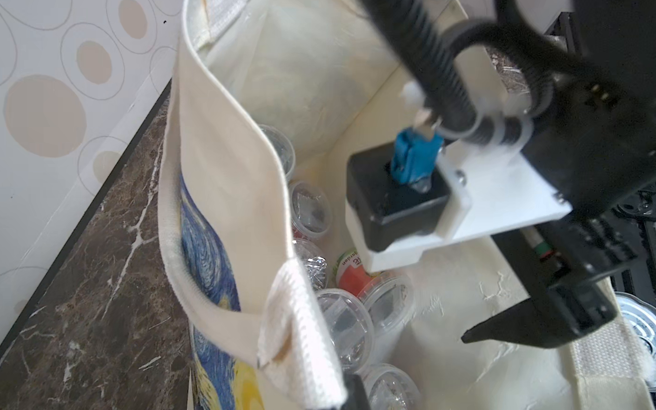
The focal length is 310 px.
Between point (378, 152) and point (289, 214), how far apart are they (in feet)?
0.168

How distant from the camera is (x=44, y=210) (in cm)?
46.4

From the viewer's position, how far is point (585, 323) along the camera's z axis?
13.1cm

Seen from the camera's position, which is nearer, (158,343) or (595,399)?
(595,399)

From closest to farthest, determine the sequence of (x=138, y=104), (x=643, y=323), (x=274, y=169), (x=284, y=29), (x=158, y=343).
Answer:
(x=274, y=169)
(x=284, y=29)
(x=643, y=323)
(x=158, y=343)
(x=138, y=104)

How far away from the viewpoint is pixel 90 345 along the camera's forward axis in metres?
0.388

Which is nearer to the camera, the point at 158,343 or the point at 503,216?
the point at 503,216

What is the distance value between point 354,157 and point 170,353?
36.5cm

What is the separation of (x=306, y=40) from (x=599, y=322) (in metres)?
0.251

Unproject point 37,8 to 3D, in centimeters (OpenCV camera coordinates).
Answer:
(-38.1, -24.1, 42.7)

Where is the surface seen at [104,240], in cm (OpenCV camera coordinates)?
(-32.0, 4.8, 45.8)

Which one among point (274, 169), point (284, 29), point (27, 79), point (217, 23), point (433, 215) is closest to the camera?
point (274, 169)

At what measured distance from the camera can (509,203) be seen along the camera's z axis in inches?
4.94

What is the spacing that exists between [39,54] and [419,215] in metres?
0.563

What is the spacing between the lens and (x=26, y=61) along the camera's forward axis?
1.384ft

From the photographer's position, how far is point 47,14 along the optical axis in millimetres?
437

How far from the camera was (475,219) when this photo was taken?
0.392ft

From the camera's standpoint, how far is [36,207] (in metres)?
0.454

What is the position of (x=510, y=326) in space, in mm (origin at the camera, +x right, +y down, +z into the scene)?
(93, 58, 156)

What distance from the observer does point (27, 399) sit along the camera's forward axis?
36.6 centimetres

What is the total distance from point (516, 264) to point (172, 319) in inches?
15.38

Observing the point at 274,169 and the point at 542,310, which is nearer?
the point at 274,169

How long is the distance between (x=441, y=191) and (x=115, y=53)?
62.5 cm
